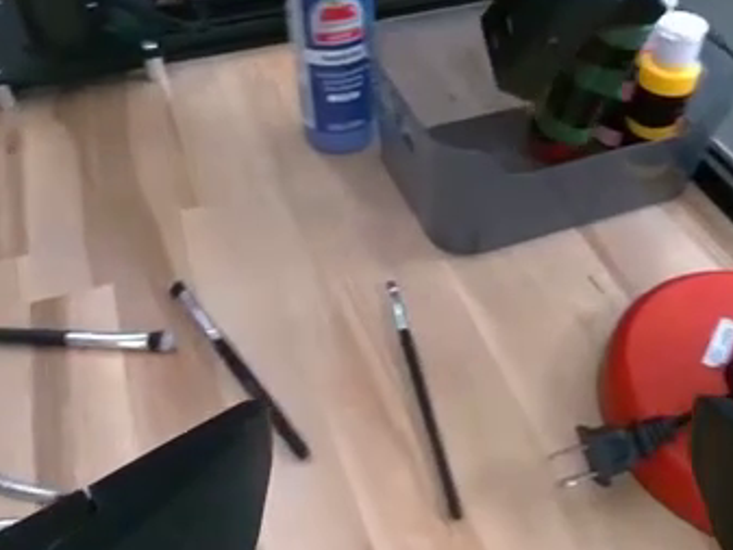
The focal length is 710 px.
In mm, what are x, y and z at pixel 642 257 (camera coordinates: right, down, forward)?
(165, -10, 407)

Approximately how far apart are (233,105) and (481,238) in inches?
9.00

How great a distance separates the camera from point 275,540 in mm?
302

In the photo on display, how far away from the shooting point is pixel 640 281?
39.3 cm

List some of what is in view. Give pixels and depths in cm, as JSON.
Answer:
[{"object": "grey bin", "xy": [555, 177], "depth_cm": 38.6}, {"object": "brushes", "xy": [425, 401], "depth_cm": 34.0}]

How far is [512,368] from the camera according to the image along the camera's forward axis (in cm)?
35.6

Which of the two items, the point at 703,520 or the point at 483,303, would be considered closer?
the point at 703,520

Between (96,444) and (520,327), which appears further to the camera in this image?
(520,327)

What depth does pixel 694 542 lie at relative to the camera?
289 mm

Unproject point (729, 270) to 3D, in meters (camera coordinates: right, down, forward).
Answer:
(0.195, -0.002, 0.361)

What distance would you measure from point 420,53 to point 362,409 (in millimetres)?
275

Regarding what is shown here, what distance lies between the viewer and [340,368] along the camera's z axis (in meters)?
0.361

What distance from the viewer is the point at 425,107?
1.641 feet

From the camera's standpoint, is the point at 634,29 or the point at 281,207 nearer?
the point at 634,29

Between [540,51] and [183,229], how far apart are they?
0.260 metres

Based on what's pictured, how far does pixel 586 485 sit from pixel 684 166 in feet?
0.716

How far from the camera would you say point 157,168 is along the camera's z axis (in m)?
0.478

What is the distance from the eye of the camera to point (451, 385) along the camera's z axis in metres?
0.352
